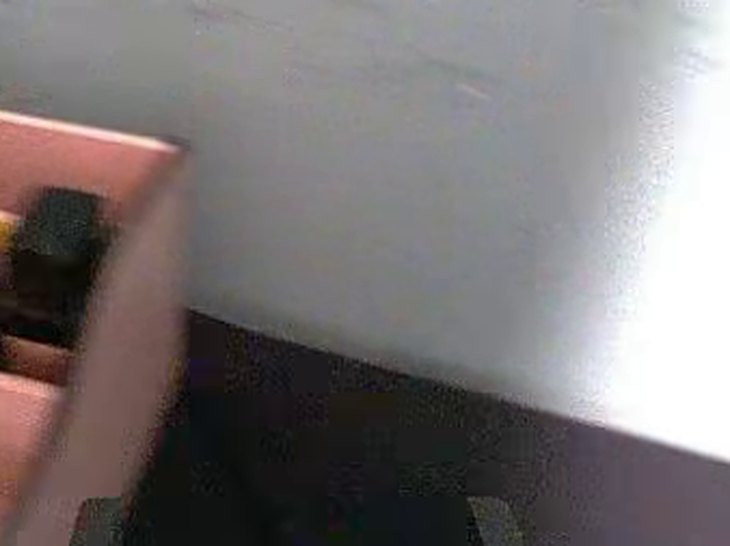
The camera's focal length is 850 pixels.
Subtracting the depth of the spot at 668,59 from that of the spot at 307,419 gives 6 cm.
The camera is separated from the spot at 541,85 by 37 cm.
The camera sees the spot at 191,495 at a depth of 36 cm.
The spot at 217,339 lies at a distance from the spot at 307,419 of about 7 cm.
